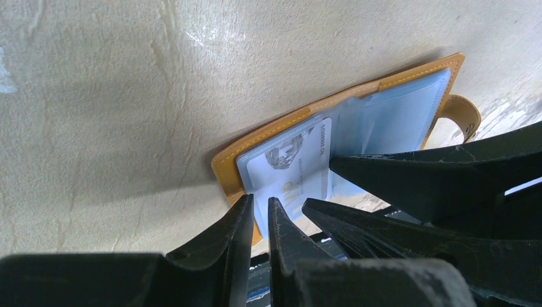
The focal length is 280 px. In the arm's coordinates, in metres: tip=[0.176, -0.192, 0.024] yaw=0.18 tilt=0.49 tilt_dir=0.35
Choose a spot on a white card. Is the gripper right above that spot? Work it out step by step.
White card: at (288, 171)
Spot straight below the gripper: (251, 185)
Error right in the picture ≈ 0.024 m
Error up in the picture ≈ 0.001 m
Picture right, in the arm's axes = (cos(yaw), sin(yaw)) = (cos(0.18), sin(0.18)) = (0.984, 0.179)
Picture up, in the arm's axes = (-sin(yaw), cos(yaw)) = (-0.179, 0.984)
Move = error right × picture right + error up × picture up = 0.024 × (0.984, 0.179) + 0.001 × (-0.179, 0.984) = (0.023, 0.005) m
Target = tip + move = (0.176, -0.192) + (0.023, 0.005) = (0.199, -0.187) m
Distance to move = √(0.023² + 0.005²) = 0.024 m
Lined up (within 0.02 m)? 0.024 ≥ 0.02, so no
